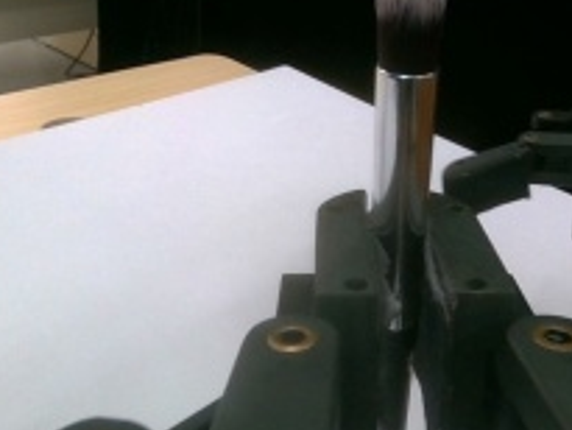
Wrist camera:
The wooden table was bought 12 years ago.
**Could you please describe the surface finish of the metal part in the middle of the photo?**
Smooth, shiny and reflective

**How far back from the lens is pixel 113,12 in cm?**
138.1 cm.

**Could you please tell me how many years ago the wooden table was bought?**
The wooden table was bought 12 years ago.

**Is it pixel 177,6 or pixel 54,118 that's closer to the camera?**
Pixel 54,118.

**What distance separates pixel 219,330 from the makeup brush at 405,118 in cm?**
25.0 cm.

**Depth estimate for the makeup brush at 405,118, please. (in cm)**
8.0 cm.

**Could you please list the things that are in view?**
In view are a brush with a silver ferrule, dark gripper jaws, a white sheet, a light wooden tabletop and a cable in the background.

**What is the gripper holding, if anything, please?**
A brush with a silver metal ferrule

